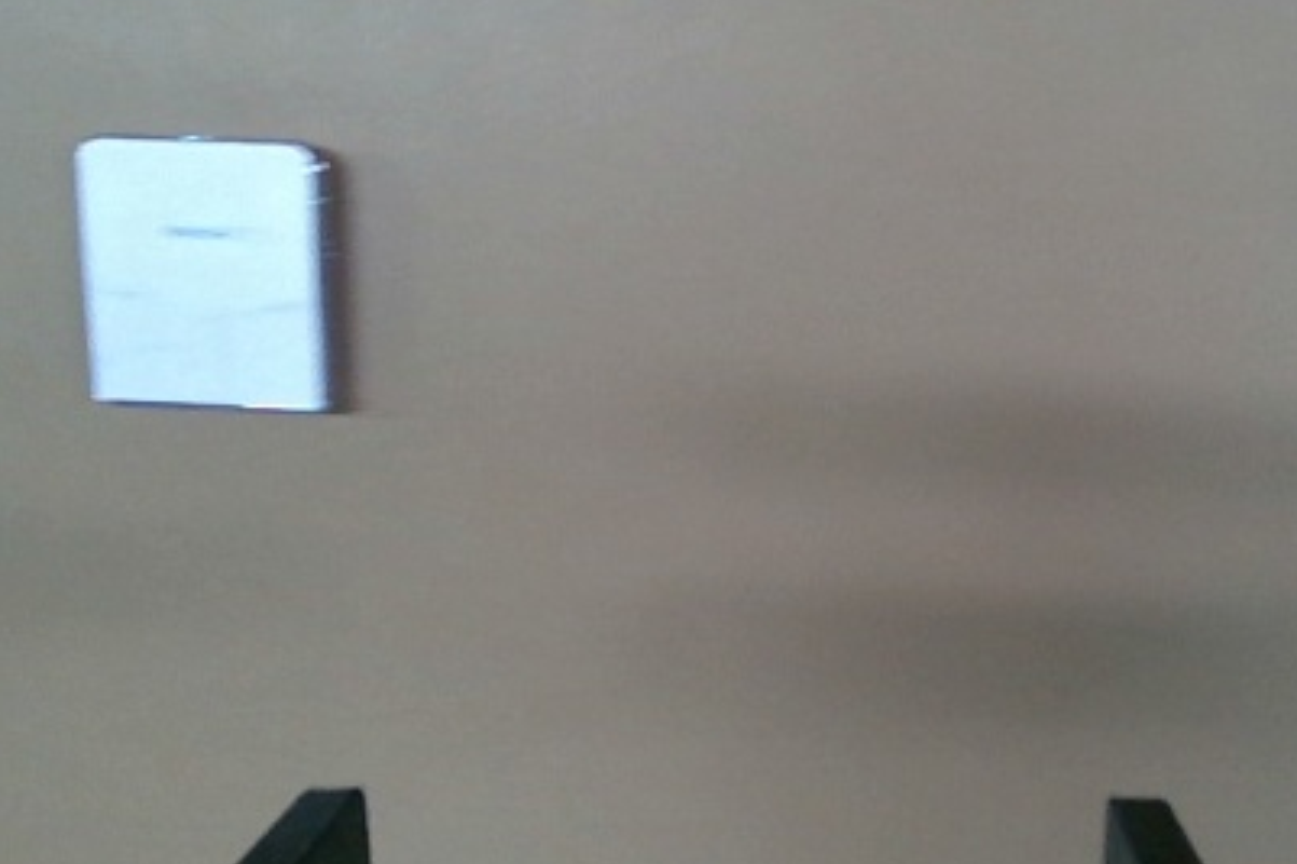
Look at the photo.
width of the phone seen at x=202, y=237 in scene ... 7.7 centimetres
